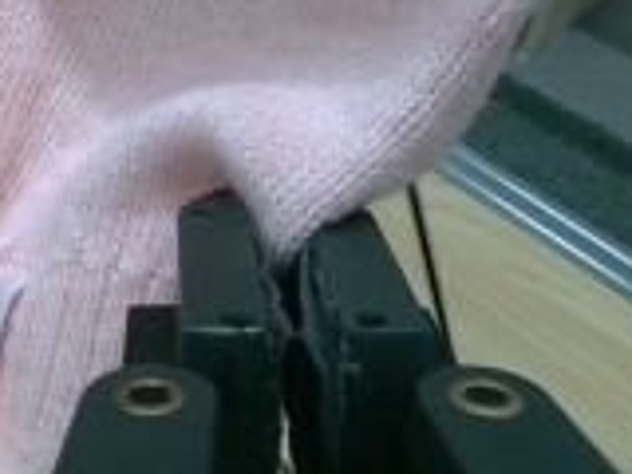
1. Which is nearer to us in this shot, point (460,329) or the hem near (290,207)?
the hem near (290,207)
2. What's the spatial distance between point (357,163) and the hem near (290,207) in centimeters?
around 0.9 cm
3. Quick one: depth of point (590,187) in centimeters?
around 133.5 cm
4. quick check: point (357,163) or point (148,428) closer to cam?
point (148,428)
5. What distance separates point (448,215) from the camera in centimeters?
around 46.3 cm
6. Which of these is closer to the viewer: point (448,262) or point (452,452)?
point (452,452)
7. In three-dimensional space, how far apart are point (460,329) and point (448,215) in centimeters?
around 7.1 cm
